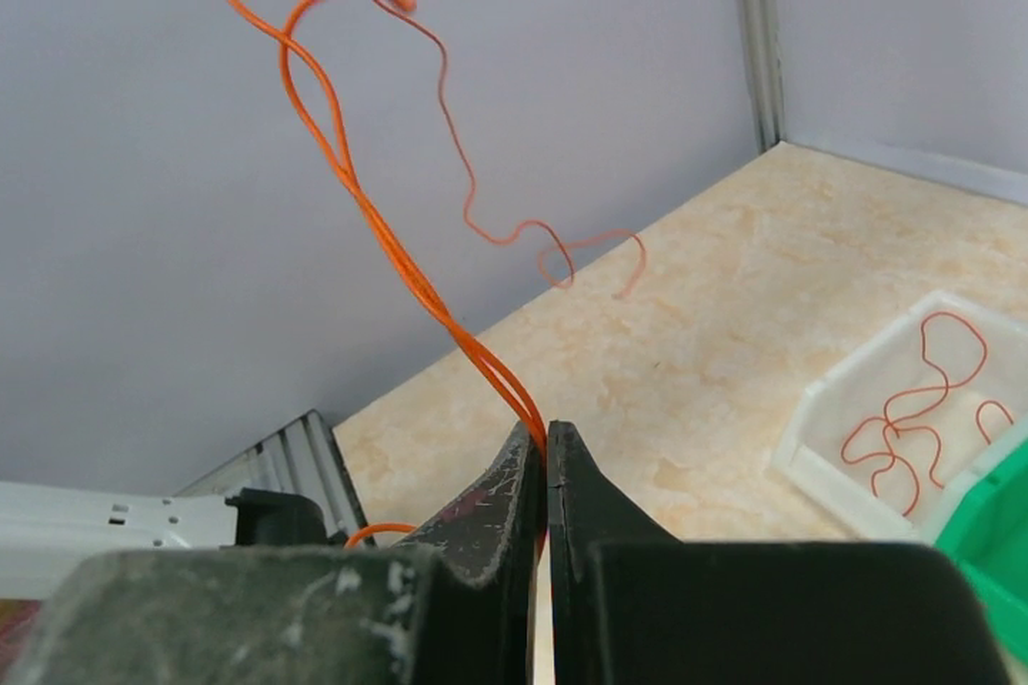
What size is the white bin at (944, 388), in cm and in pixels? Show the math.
True size ~ 18.4 cm
Endpoints: (827, 507), (1013, 320)
Apparent size = sqrt((1013 - 827)**2 + (507 - 320)**2) = 264 px
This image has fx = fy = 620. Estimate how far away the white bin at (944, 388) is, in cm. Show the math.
Distance = focal length * true size / apparent size = 620 * 18.4 / 264 = 43.2 cm
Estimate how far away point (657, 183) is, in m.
0.842
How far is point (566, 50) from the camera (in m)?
0.698
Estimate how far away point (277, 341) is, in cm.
68.4
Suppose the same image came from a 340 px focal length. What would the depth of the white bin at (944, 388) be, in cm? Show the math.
Distance = focal length * true size / apparent size = 340 * 18.4 / 264 = 23.7 cm
